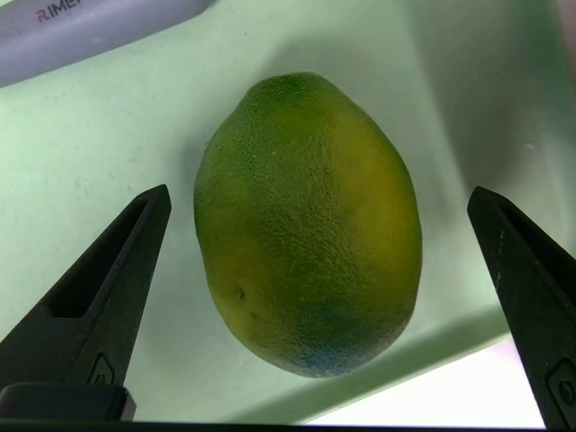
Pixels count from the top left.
Tell me if the green fruit would slide into a 100 mm opening without touching the sides.

yep

how far apart the green fruit seen at (308, 227) and the grey handle seen at (43, 32)
Reply in plain English.

It's about 97 mm.

how long is the green fruit actually, not in the image
Reply in plain English.

Estimated 79 mm.

whats closer to the camera the grey handle or the green fruit
Reply in plain English.

The green fruit is closer to the camera.

